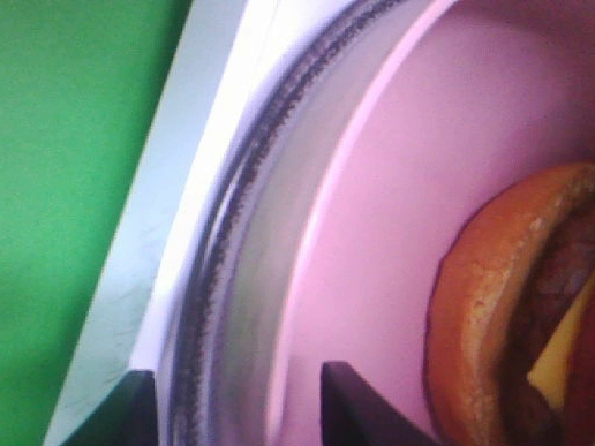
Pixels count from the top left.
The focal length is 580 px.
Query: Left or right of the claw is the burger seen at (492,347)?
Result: For the burger seen at (492,347), it's right.
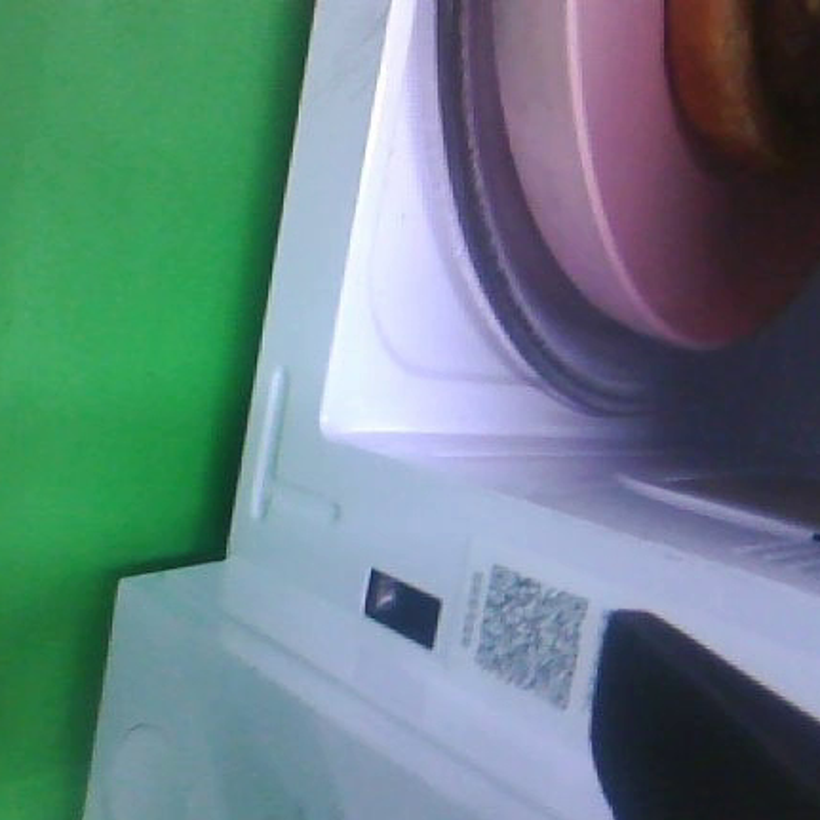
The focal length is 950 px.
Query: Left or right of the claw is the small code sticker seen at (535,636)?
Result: For the small code sticker seen at (535,636), it's right.
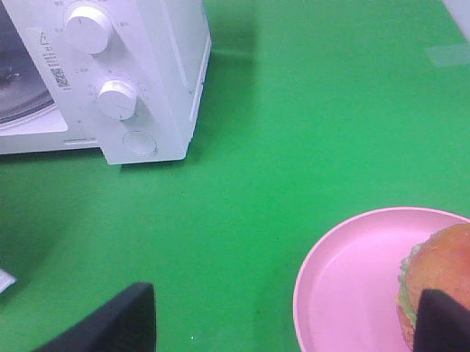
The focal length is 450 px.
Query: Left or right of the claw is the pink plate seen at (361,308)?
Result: For the pink plate seen at (361,308), it's right.
